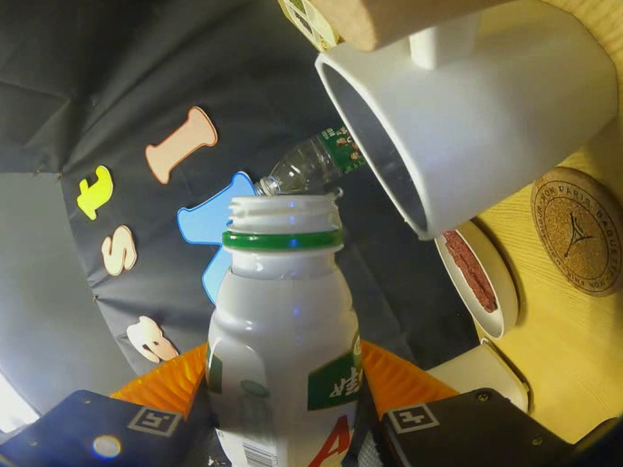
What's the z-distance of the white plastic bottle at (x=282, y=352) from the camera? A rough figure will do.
8 cm
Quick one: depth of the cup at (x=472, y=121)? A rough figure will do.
6 cm
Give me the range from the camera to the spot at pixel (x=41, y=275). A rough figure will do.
86 cm
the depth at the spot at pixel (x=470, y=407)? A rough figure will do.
6 cm
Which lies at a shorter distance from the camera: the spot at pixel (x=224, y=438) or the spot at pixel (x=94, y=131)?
The spot at pixel (x=224, y=438)
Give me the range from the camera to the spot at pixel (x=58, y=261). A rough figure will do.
93 cm
